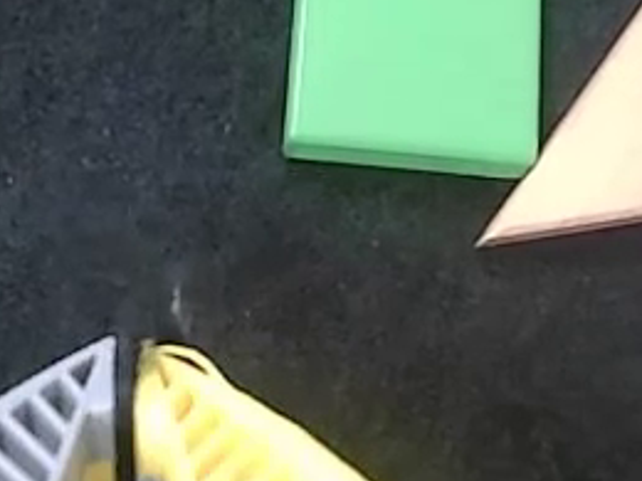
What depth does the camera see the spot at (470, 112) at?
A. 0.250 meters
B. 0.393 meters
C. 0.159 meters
C
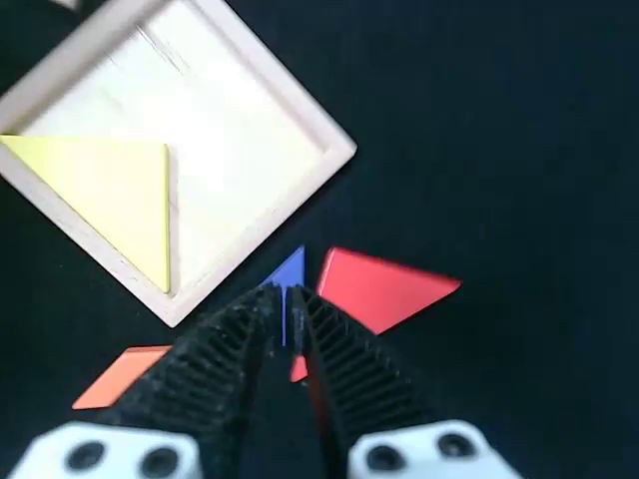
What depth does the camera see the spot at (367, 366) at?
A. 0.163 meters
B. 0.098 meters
B
